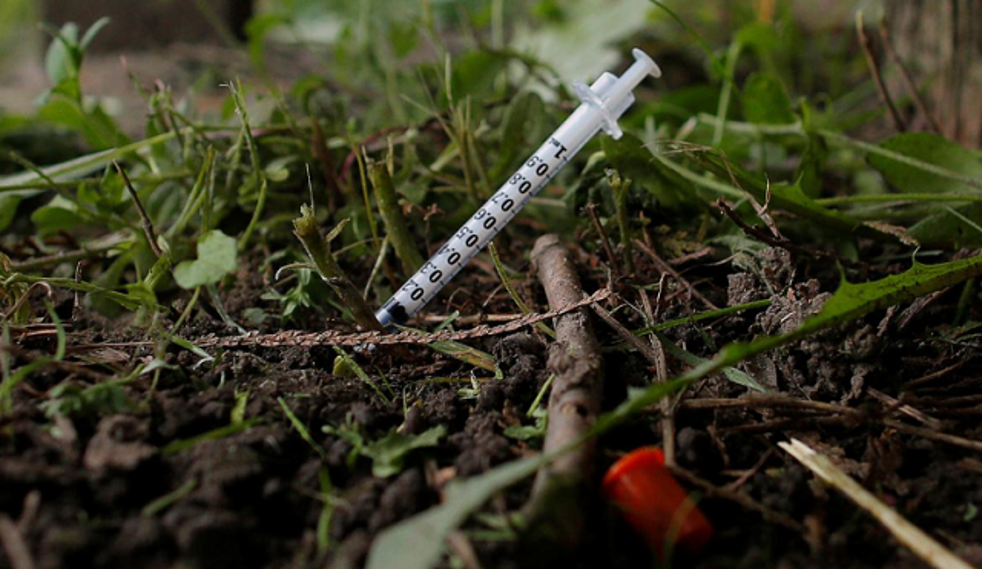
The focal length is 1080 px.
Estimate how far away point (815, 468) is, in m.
0.27
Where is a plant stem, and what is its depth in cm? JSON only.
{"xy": [332, 269], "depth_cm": 30.9}
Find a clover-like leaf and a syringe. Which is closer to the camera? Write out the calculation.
Clover-like leaf: at (207, 261), depth ~ 28.9 cm
Syringe: at (522, 184), depth ~ 33.6 cm
Comparison: 28.9 < 33.6
Answer: clover-like leaf
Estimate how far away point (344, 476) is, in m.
0.27
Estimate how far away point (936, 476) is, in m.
0.27
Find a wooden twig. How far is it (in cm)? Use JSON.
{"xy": [566, 407], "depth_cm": 26.7}
